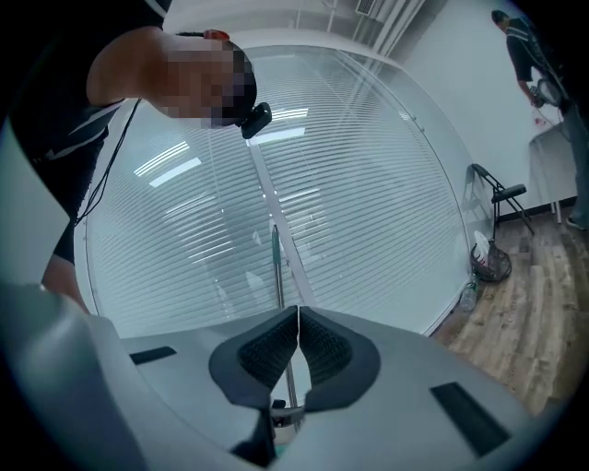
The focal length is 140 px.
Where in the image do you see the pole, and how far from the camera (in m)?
(277, 272), 0.395 m

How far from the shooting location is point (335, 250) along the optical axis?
414 mm

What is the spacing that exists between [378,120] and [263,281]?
88.7 centimetres

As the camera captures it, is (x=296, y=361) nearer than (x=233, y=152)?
Yes

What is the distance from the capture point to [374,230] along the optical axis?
434 millimetres

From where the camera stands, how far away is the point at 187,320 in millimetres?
350

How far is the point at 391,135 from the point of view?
508 mm

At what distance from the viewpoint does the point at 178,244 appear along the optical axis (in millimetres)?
377

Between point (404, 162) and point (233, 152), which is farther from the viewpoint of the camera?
point (404, 162)

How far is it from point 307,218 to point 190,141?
564 mm

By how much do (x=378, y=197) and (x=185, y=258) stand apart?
2.260 feet

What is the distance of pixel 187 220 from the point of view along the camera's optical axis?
15.32 inches

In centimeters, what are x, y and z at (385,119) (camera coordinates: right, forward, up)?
(47.6, 52.3, 61.3)

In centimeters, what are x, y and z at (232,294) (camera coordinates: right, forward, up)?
(-18.5, 37.7, -17.6)

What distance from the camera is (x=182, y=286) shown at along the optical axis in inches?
14.30

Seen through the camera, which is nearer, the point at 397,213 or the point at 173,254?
the point at 173,254

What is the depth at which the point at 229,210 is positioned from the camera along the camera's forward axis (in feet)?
1.329

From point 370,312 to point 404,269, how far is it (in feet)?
0.671
